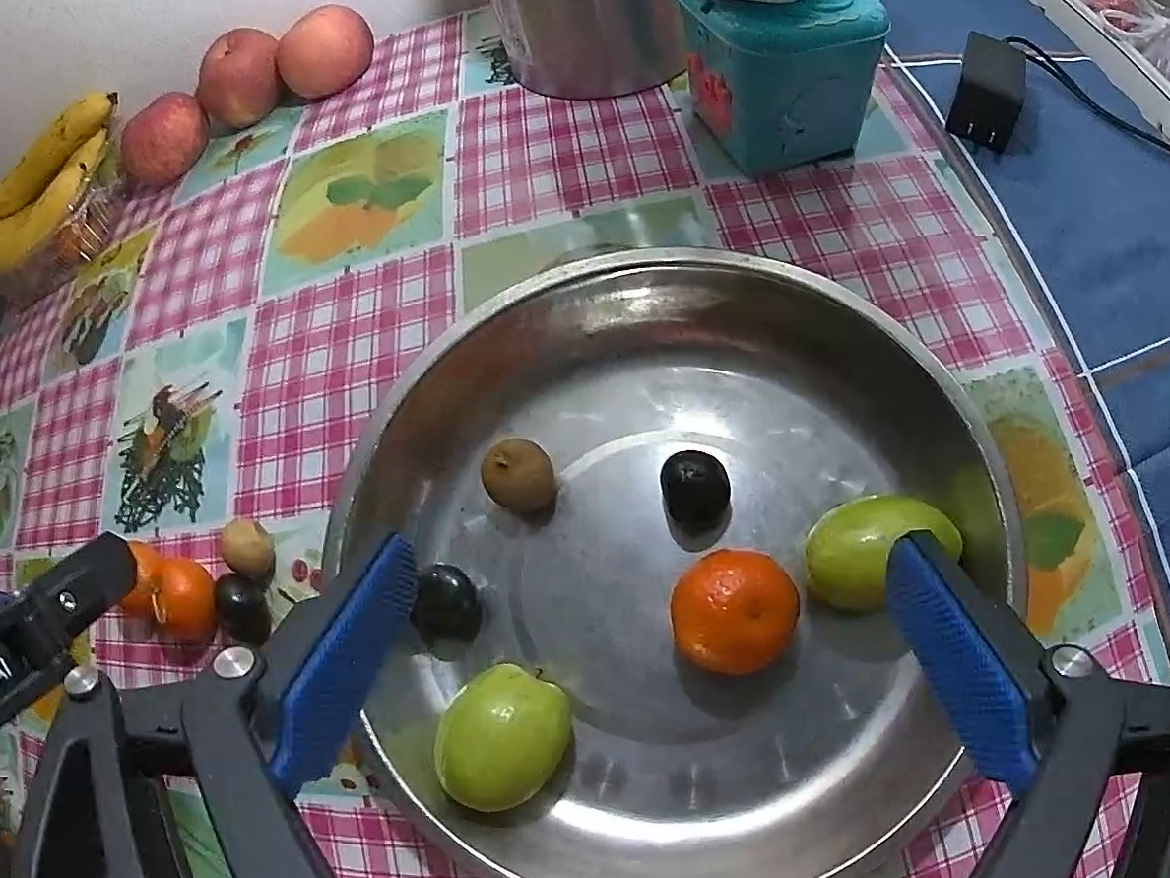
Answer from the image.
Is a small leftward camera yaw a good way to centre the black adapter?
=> no
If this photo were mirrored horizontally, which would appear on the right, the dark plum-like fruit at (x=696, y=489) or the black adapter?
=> the dark plum-like fruit
